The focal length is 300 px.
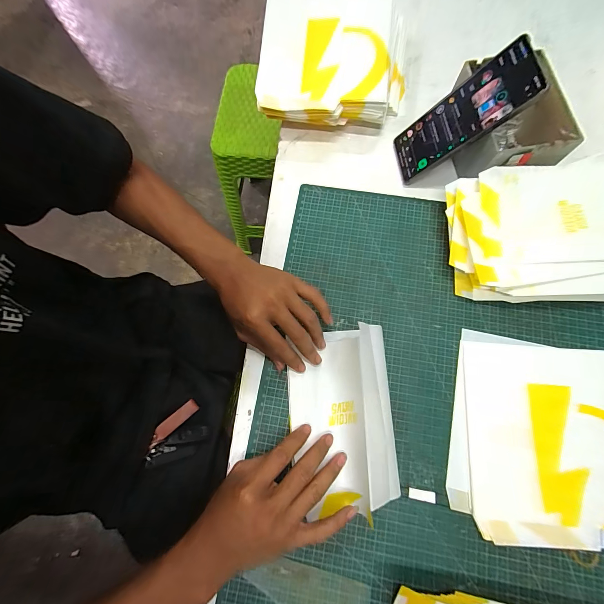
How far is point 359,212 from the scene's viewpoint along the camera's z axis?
402mm

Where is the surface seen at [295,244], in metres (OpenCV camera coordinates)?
(-0.008, -0.076, 0.395)

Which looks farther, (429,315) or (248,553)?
(429,315)

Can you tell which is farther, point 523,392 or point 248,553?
point 523,392

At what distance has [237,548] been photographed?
10.15 inches

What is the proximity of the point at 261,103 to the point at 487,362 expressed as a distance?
0.440m

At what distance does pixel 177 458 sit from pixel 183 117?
4.933ft

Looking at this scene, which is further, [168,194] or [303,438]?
[168,194]

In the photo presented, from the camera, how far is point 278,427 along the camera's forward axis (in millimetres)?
335

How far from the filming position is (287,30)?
1.392 ft

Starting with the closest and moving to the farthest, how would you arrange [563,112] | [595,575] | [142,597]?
[142,597] < [595,575] < [563,112]

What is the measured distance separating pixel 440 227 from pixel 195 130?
1.372m

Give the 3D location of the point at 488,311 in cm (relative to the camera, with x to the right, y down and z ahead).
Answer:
(22.6, 1.2, 36.1)

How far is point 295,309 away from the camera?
0.316m

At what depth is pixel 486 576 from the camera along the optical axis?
29.3cm

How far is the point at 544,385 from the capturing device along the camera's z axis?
33.5 cm

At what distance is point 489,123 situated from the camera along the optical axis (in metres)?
0.331

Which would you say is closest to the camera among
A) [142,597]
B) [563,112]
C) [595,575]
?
[142,597]

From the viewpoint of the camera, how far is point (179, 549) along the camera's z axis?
26.9 cm

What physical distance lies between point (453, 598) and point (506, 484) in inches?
4.61

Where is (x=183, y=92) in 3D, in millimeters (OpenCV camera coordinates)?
(-577, -1022, 1446)

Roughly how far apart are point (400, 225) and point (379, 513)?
33.9 centimetres

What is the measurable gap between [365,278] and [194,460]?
367mm
